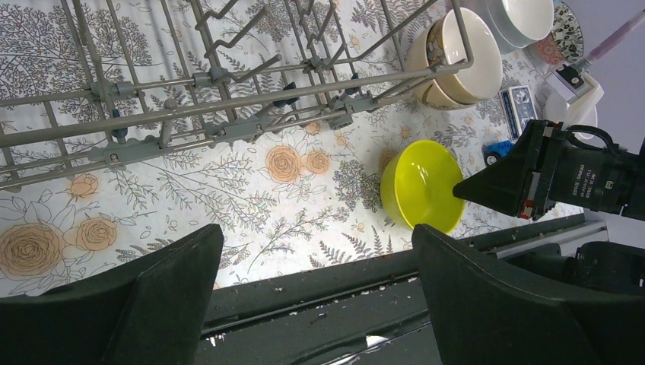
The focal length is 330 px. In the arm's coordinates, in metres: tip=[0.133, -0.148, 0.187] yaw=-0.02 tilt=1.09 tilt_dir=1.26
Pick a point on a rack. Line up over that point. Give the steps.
Rack: at (124, 151)
Where the gripper would land: (226, 230)
Error right in the picture ≈ -0.084 m
Error up in the picture ≈ 0.046 m
Picture right, in the arm's axes = (cos(yaw), sin(yaw)) = (cos(-0.02), sin(-0.02)) = (1.000, -0.020)
Picture up, in the arm's axes = (-sin(yaw), cos(yaw)) = (0.020, 1.000)
Move = error right * picture right + error up * picture up = -0.084 * (1.000, -0.020) + 0.046 * (0.020, 1.000) = (-0.083, 0.048) m
New position = tip + move = (0.133, -0.148) + (-0.083, 0.048) = (0.050, -0.100) m
Length of the move = sqrt((-0.083)^2 + 0.048^2) = 0.096 m
Lined up already (within 0.02 m)? 0.096 >= 0.02, so no
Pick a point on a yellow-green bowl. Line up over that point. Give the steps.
Yellow-green bowl: at (422, 174)
Where the gripper would land: (226, 230)
Error right in the picture ≈ 0.237 m
Error up in the picture ≈ 0.073 m
Picture right, in the arm's axes = (cos(yaw), sin(yaw)) = (cos(-0.02), sin(-0.02)) = (1.000, -0.020)
Picture up, in the arm's axes = (-sin(yaw), cos(yaw)) = (0.020, 1.000)
Move = error right * picture right + error up * picture up = 0.237 * (1.000, -0.020) + 0.073 * (0.020, 1.000) = (0.238, 0.068) m
New position = tip + move = (0.133, -0.148) + (0.238, 0.068) = (0.371, -0.080) m
Length of the move = sqrt(0.238^2 + 0.068^2) = 0.248 m
Lined up already (within 0.02 m)? 0.248 >= 0.02, so no
